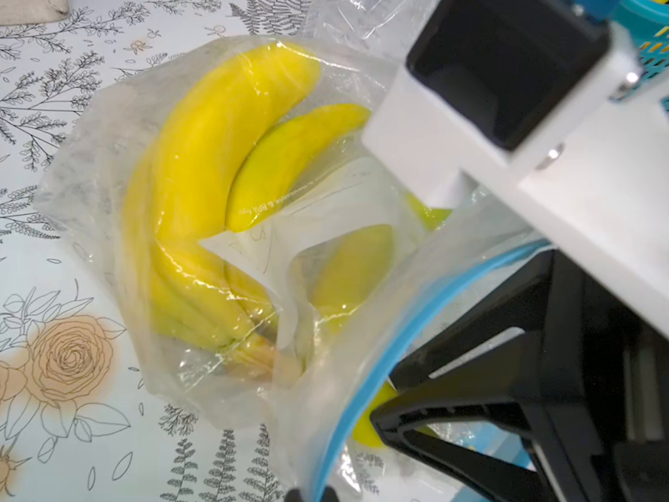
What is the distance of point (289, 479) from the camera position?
7.99 inches

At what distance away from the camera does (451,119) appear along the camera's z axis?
8.5 centimetres

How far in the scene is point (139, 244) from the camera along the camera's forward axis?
0.165 meters

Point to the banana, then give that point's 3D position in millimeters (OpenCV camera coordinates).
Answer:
(204, 173), at (-56, -31, 180)

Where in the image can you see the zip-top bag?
(98, 187)

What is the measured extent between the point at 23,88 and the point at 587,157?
0.322 meters

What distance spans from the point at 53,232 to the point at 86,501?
135 mm

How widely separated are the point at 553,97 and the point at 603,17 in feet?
0.056

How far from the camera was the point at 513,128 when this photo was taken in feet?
0.269

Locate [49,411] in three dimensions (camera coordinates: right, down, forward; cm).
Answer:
(-13.6, 7.2, 19.0)

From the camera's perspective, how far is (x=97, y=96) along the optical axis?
0.892 ft

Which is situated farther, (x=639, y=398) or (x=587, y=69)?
(x=639, y=398)

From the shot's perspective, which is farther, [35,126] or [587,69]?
[35,126]

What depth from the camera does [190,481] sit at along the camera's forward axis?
191mm

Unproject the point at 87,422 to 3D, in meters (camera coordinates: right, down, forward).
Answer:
(-0.119, 0.077, 0.192)

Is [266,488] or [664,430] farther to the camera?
[266,488]

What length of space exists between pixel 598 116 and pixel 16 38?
13.99 inches

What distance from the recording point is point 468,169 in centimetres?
8.7

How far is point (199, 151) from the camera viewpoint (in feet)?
0.595

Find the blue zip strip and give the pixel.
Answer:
(384, 366)
